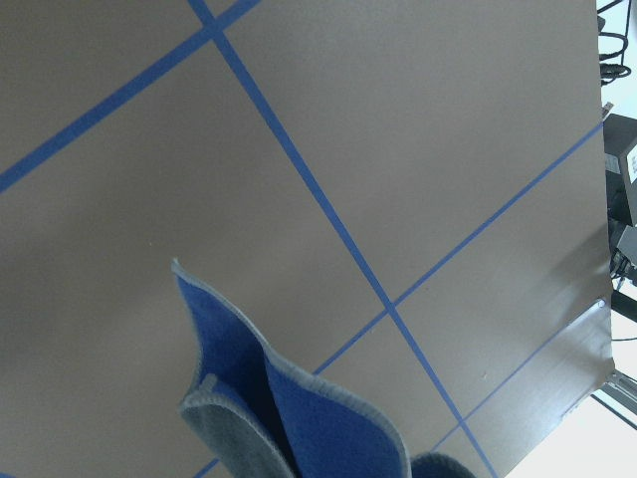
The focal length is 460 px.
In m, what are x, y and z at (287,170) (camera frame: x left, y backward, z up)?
(0.030, -0.429, 0.066)

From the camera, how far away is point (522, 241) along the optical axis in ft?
2.23

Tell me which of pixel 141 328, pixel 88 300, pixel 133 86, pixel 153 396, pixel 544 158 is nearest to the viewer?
pixel 133 86

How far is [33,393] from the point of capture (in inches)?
15.76

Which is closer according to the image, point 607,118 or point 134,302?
point 134,302

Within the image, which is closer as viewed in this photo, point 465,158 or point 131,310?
point 131,310

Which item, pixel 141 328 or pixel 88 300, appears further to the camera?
pixel 141 328

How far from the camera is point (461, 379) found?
30.62 inches

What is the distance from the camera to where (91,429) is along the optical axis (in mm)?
448

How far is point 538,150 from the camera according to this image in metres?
0.61

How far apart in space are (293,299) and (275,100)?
215 mm

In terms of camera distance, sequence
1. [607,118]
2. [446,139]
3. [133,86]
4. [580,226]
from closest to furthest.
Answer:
[133,86] → [446,139] → [580,226] → [607,118]

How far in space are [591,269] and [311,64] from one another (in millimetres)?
701

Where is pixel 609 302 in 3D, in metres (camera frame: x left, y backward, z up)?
(-0.599, -0.952, -0.125)

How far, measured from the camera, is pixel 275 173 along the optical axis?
0.42 meters

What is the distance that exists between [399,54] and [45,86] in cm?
29.6

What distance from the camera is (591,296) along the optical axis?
2.926 feet

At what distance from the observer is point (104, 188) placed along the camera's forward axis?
1.165ft

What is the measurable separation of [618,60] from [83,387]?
800 millimetres

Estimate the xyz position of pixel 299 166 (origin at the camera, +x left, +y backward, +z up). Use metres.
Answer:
(0.019, -0.434, 0.070)

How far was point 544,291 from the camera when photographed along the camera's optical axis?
786 mm

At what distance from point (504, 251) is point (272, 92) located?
1.443 feet

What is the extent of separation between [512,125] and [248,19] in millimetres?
353
